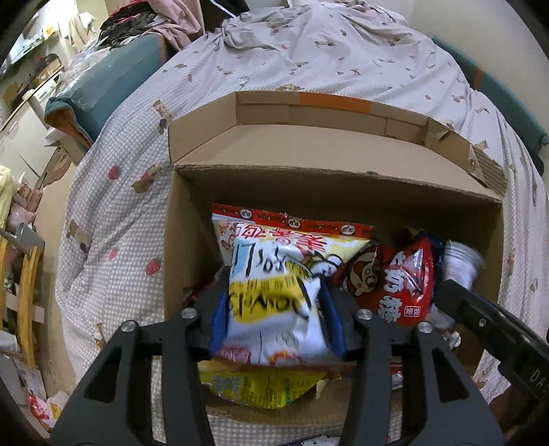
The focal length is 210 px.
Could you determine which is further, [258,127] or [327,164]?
[258,127]

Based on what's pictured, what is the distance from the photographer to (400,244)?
7.79 inches

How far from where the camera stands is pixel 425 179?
11.6 centimetres

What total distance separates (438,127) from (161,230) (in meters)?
0.41

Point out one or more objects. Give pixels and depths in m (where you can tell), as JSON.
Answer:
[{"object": "teal cushion", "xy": [103, 82]}, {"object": "red top strip", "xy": [294, 223]}, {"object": "open brown cardboard box", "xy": [343, 192], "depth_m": 0.144}]

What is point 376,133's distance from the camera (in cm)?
25.6

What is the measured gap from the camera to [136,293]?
8.47 inches

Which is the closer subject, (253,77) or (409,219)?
(409,219)

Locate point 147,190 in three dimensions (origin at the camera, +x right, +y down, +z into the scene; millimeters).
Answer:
(-190, -43, 269)

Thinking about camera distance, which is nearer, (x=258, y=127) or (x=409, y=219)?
(x=409, y=219)

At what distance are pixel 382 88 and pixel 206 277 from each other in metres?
0.54

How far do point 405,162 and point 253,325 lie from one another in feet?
0.52

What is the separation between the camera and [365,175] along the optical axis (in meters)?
0.12

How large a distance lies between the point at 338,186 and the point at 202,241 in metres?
0.12

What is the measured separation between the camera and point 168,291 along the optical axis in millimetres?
115

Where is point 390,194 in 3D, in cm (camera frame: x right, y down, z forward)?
(8.5, -1.9, 13.9)

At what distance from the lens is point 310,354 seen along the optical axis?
70 millimetres

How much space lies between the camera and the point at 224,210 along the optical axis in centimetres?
13.3
